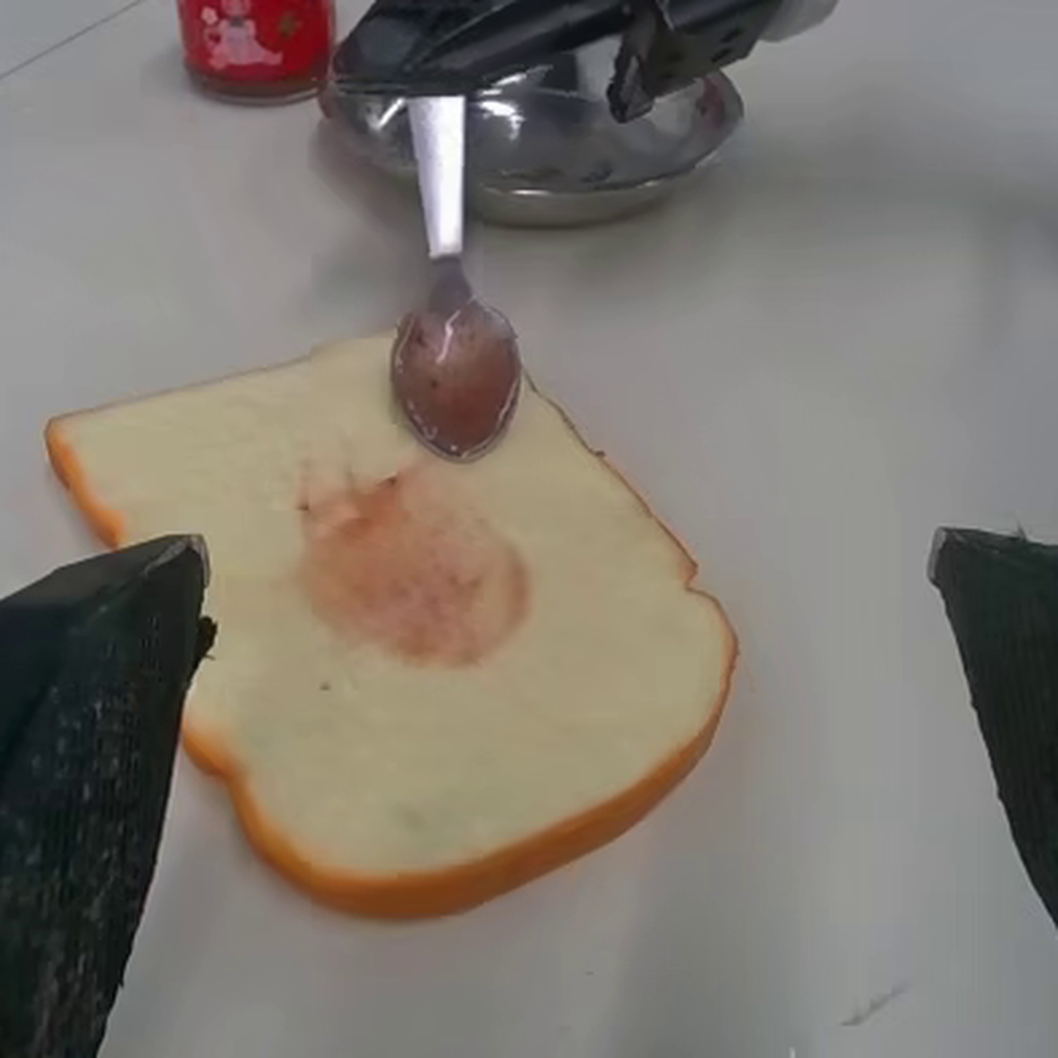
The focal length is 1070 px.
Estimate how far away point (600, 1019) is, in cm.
16.0
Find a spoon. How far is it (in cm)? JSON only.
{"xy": [457, 347], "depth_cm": 22.8}
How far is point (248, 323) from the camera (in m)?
0.29
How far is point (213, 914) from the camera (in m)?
0.17
